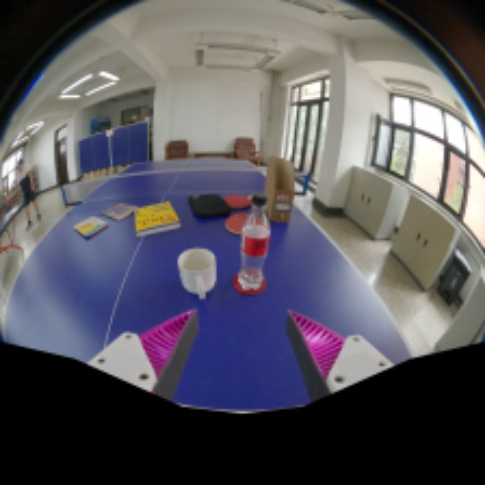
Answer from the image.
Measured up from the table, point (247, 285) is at 1.7 cm.
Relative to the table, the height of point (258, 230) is 18.0 cm.
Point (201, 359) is 0.0 cm above the table.
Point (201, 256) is 7.0 cm above the table.
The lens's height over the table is 36.9 cm.
